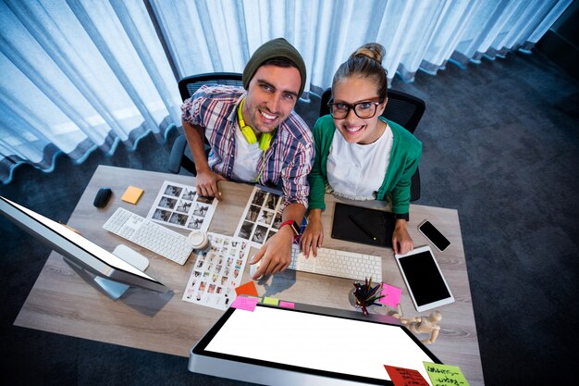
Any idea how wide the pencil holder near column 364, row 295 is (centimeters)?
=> 8.7
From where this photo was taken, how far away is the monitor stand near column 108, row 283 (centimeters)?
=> 104.0
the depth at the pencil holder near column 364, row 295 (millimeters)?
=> 1003
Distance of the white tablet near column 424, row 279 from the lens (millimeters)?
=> 1083
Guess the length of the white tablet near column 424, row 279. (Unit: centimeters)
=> 20.9
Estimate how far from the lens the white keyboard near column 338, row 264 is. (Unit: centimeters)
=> 109.8
